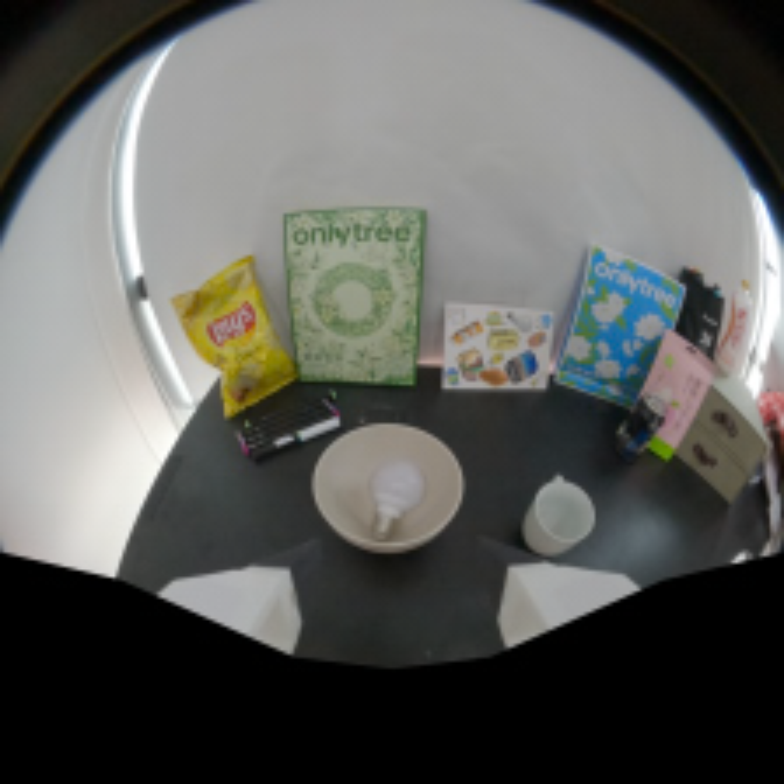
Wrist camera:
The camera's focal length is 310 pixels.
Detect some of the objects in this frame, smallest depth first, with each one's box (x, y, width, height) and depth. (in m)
- white mug: [522, 476, 73, 80]; 0.300 m
- white light bulb: [371, 462, 53, 77]; 0.331 m
- beige bowl: [312, 424, 150, 129]; 0.335 m
- black can: [616, 396, 52, 66]; 0.341 m
- blue floral box: [553, 245, 133, 165]; 0.395 m
- yellow chip bag: [172, 256, 126, 160]; 0.418 m
- black marker pack: [234, 396, 106, 66]; 0.419 m
- green onlytree box: [284, 206, 143, 179]; 0.423 m
- white food picture card: [441, 304, 112, 88]; 0.500 m

